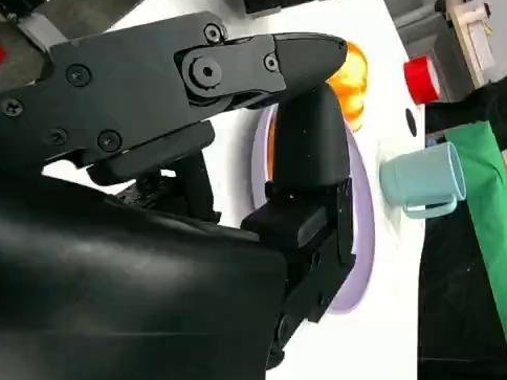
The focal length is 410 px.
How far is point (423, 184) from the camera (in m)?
0.53
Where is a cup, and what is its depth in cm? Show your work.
Pixel: (424, 178)
Edges: (385, 196), (463, 173)
Span in the image = sqrt((463 - 385)^2 + (196 - 173)^2) = 81 px
True span: about 11.4 cm
Distance from the camera = focal length * true span / span in the image = 410 * 11.4 / 81 = 57.7 cm
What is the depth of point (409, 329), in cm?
51.8
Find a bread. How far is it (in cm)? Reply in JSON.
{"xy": [352, 79], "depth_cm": 44.5}
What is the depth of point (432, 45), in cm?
172.4
